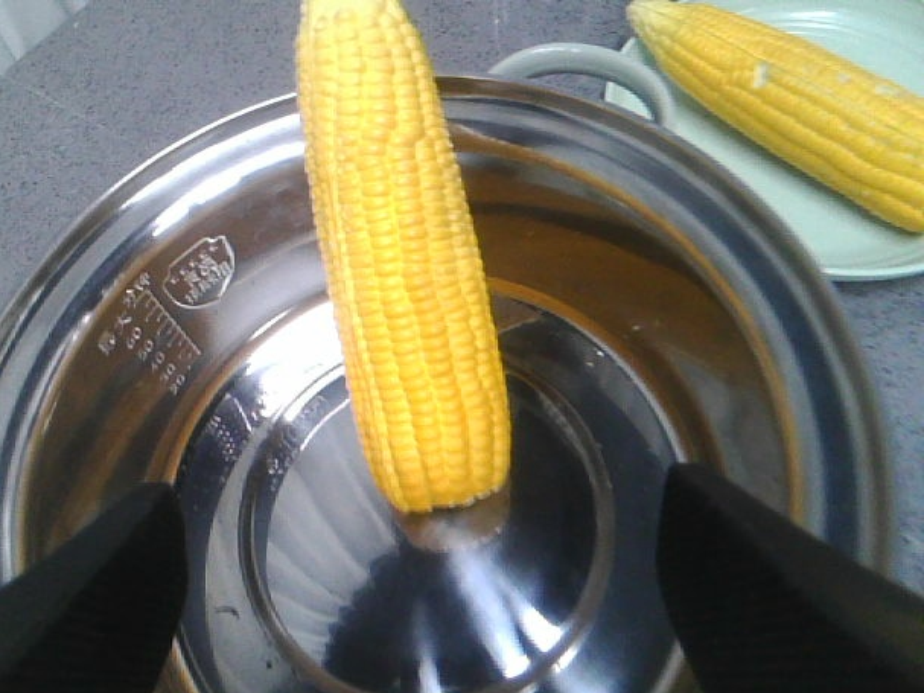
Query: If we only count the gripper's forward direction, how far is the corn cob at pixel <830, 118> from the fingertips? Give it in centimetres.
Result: 23.1 centimetres.
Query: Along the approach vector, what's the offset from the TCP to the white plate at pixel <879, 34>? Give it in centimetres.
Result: 30.8 centimetres.
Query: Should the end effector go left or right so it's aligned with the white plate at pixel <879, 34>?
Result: Right.
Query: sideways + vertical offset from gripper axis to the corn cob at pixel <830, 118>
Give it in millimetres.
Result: Right by 181 millimetres, up by 41 millimetres.
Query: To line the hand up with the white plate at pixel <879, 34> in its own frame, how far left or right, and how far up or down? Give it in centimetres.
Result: Right by 24.1 centimetres, up by 7.5 centimetres.
